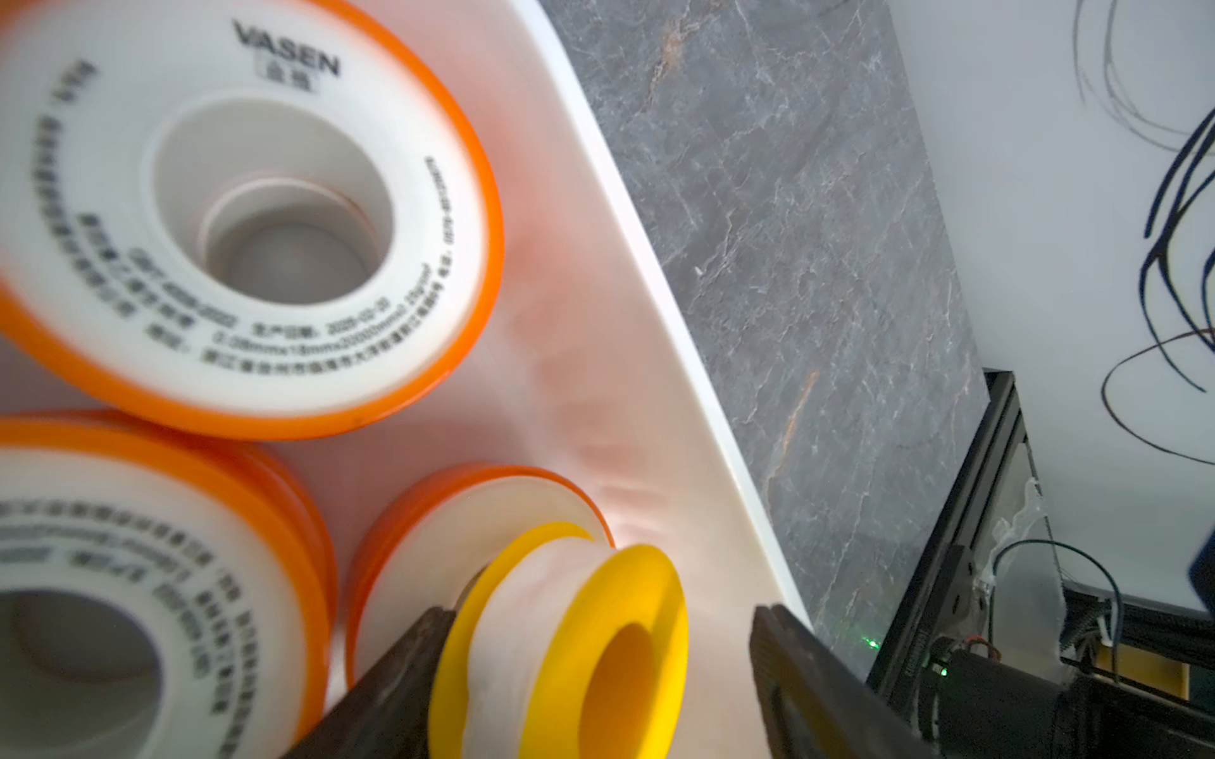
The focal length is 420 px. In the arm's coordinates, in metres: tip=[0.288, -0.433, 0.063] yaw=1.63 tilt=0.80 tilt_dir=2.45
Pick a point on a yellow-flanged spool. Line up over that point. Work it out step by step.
Yellow-flanged spool: at (564, 649)
Where the gripper would land: (604, 623)
Error right in the picture ≈ -0.019 m
Error up in the picture ≈ 0.006 m (measured parallel to the ground, though from here the point appears below the landing spot)
Picture right, in the arm's axes = (cos(yaw), sin(yaw)) = (cos(1.63), sin(1.63)) = (-0.059, 0.998)
Picture up, in the arm's axes = (-sin(yaw), cos(yaw)) = (-0.998, -0.059)
Move = error right × picture right + error up × picture up = -0.019 × (-0.059, 0.998) + 0.006 × (-0.998, -0.059) = (-0.005, -0.019) m
New position = tip + move = (0.288, -0.433) + (-0.005, -0.019) = (0.283, -0.452) m
Distance to move = √((-0.005)² + (-0.019)²) = 0.01965 m
Lined up before the move (within 0.02 m)? 0.01965 < 0.02, so yes
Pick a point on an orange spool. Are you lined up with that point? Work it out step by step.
Orange spool: at (460, 526)
Where the gripper would land: (604, 623)
Error right in the picture ≈ -0.027 m
Error up in the picture ≈ 0.020 m
Picture right, in the arm's axes = (cos(yaw), sin(yaw)) = (cos(1.63), sin(1.63)) = (-0.059, 0.998)
Picture up, in the arm's axes = (-sin(yaw), cos(yaw)) = (-0.998, -0.059)
Move = error right × picture right + error up × picture up = -0.027 × (-0.059, 0.998) + 0.020 × (-0.998, -0.059) = (-0.018, -0.028) m
New position = tip + move = (0.288, -0.433) + (-0.018, -0.028) = (0.270, -0.461) m
Distance to move = √((-0.018)² + (-0.028)²) = 0.033 m
Lined up (within 0.02 m)? 0.033 ≥ 0.02, so no
